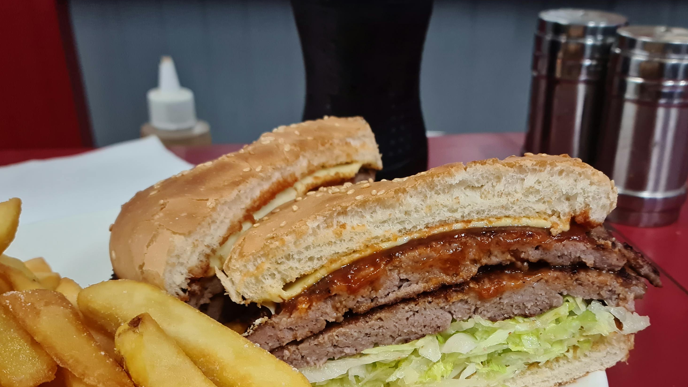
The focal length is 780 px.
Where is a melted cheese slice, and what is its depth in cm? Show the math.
Pixel: (402, 240)
Opposite edges: (270, 300), (546, 219)
Size in pixels = √((546 - 270)² + (300 - 219)²) = 288 px
Real size ≈ 7.9 cm
Depth = focal length × real size / size in pixels = 780 × 7.9 / 288 = 21.4 cm
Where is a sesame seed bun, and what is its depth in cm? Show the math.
Pixel: (225, 198)
Opposite edges: (112, 263), (363, 120)
Size in pixels = √((363 - 112)² + (263 - 120)²) = 289 px
Real size ≈ 9.0 cm
Depth = focal length × real size / size in pixels = 780 × 9.0 / 289 = 24.3 cm
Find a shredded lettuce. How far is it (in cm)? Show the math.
Pixel: (472, 353)
Opposite edges: (315, 385), (648, 318)
Size in pixels = √((648 - 315)² + (385 - 318)²) = 340 px
Real size ≈ 9.9 cm
Depth = focal length × real size / size in pixels = 780 × 9.9 / 340 = 22.7 cm
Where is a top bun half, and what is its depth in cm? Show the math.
Pixel: (408, 219)
Opposite edges: (227, 259), (605, 176)
Size in pixels = √((605 - 227)² + (259 - 176)²) = 387 px
Real size ≈ 10.6 cm
Depth = focal length × real size / size in pixels = 780 × 10.6 / 387 = 21.4 cm
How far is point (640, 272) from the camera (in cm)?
22.9
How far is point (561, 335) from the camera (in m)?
0.23
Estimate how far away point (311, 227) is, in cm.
20.6
